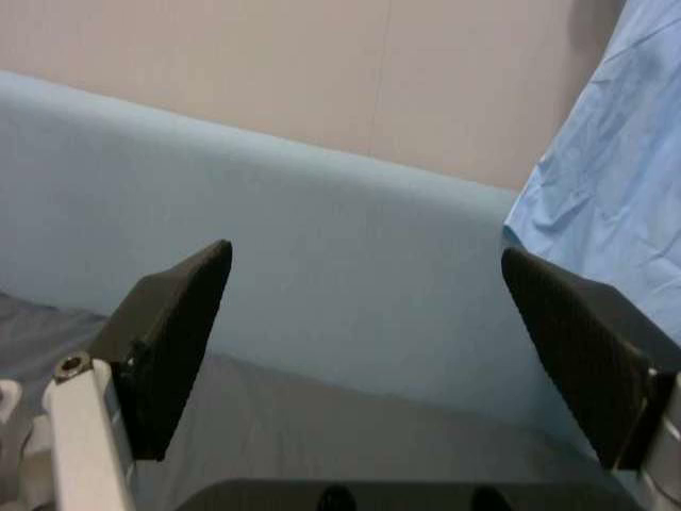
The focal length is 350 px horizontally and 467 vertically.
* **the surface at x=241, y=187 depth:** 73.5cm
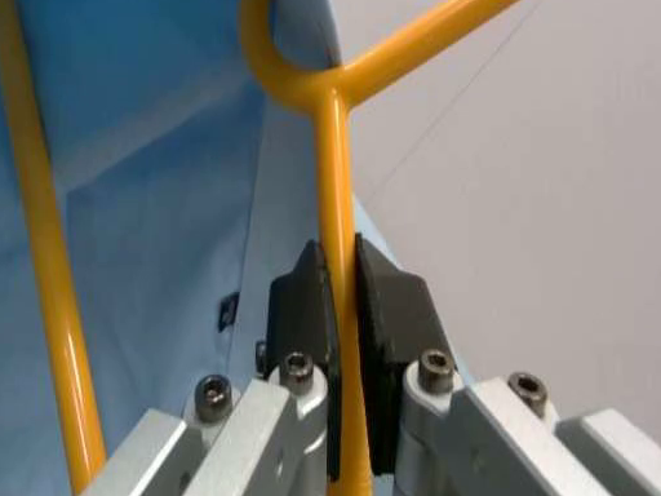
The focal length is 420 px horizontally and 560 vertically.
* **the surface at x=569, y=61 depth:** 57.3cm
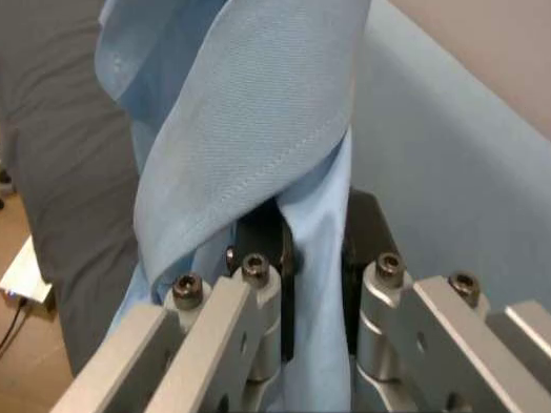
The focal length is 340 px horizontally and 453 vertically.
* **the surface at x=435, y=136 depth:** 63.4cm
